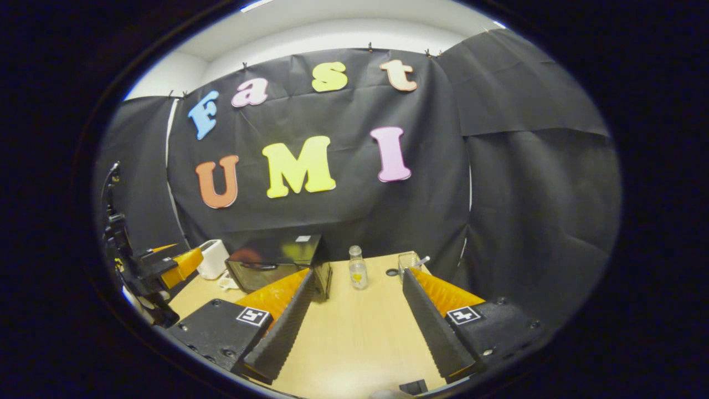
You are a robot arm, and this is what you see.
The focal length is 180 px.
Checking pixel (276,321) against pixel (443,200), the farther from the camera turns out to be pixel (443,200).
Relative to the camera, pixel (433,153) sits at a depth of 84 centimeters.
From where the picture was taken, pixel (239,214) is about 81 centimeters away.
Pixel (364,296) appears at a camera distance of 52 centimeters.
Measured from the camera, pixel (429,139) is 83 centimeters away.
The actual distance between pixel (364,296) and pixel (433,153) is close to 83 centimeters.
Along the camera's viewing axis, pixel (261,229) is 82 centimeters out.
